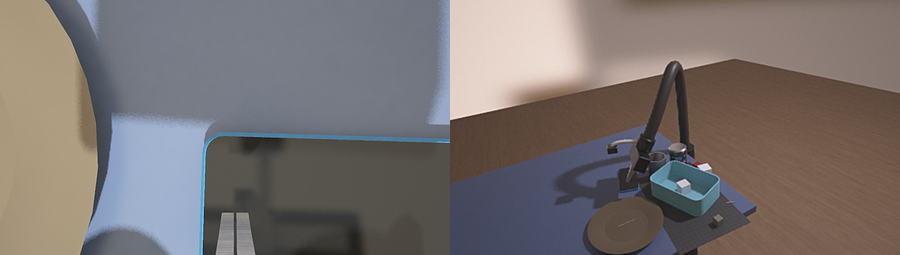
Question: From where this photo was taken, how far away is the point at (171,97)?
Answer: 17.4 cm.

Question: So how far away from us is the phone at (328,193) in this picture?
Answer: Maybe 15.6 cm.

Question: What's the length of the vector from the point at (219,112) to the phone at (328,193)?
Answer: Just about 6.6 cm.

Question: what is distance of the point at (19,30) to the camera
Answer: Maybe 17.0 cm.

